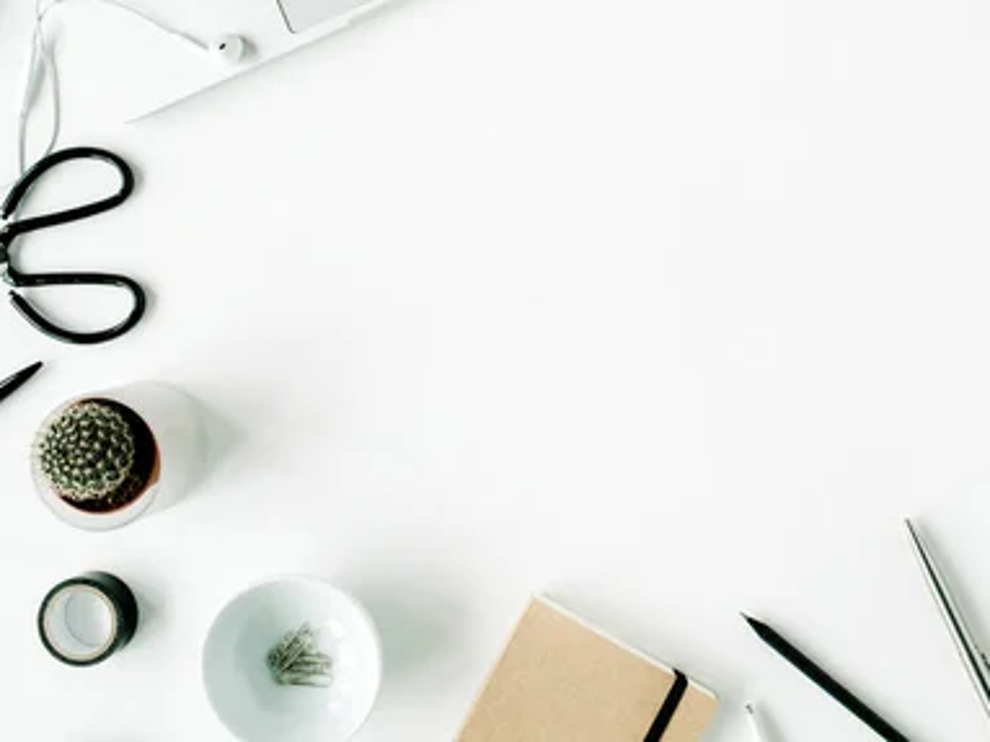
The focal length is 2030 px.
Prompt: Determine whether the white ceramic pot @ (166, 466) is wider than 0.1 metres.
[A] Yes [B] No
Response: B

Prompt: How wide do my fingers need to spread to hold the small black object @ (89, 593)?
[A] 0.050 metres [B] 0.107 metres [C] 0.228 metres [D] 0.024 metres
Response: A

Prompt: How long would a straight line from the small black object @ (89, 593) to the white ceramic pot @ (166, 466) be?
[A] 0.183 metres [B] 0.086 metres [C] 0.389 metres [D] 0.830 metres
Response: B

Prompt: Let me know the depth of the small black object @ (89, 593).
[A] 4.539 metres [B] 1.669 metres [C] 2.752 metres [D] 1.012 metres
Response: D

